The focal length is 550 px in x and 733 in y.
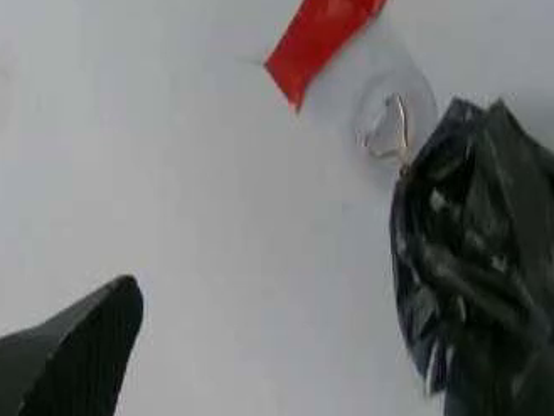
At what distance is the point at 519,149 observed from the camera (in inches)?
6.86

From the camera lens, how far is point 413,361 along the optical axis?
206 mm

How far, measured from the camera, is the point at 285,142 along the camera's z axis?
10.27 inches

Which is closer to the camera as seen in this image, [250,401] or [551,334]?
[551,334]

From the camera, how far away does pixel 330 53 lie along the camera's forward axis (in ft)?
0.81

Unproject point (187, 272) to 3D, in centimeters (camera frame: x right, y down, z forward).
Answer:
(-4.8, 2.7, 29.9)

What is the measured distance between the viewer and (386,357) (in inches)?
9.20

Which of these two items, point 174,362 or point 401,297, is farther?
point 174,362

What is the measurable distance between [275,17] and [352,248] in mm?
89

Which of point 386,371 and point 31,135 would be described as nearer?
point 386,371

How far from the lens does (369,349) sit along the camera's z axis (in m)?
0.24

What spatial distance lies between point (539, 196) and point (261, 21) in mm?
147

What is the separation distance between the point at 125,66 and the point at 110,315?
9.09 inches

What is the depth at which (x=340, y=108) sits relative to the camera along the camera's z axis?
24.3 centimetres

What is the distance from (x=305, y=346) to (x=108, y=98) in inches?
6.42

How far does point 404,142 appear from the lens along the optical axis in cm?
22.3

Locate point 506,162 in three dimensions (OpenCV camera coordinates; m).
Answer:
(0.075, -0.011, 0.175)

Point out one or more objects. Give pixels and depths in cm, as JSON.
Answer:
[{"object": "crumpled black knot", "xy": [492, 300], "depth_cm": 17.5}, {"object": "red tape strip", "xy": [325, 5], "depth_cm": 24.7}, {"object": "small metal hook", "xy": [403, 123], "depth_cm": 22.5}]
